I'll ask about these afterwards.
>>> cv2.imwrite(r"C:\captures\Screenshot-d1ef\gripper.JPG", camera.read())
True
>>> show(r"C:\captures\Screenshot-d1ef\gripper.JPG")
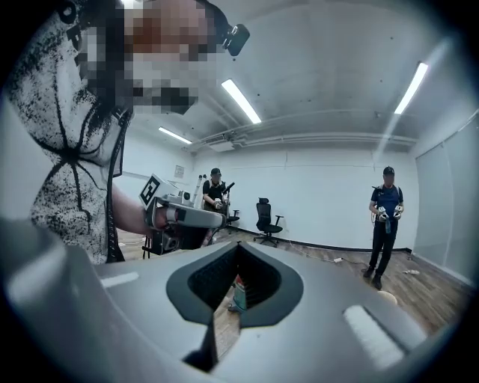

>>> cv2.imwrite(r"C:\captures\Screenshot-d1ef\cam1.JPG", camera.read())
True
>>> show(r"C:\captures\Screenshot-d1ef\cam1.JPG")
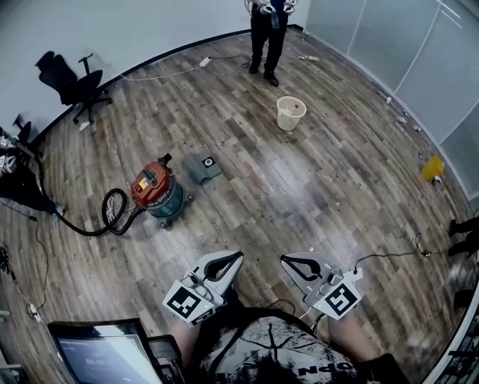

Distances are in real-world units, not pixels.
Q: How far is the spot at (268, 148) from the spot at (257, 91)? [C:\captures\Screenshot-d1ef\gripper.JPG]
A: 2.1 m.
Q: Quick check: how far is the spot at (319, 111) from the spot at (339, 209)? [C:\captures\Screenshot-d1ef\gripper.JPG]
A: 2.6 m.
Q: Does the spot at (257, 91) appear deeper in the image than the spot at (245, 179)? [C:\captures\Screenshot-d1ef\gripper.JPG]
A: No.
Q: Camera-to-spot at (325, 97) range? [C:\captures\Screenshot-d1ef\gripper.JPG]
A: 1.8 m.
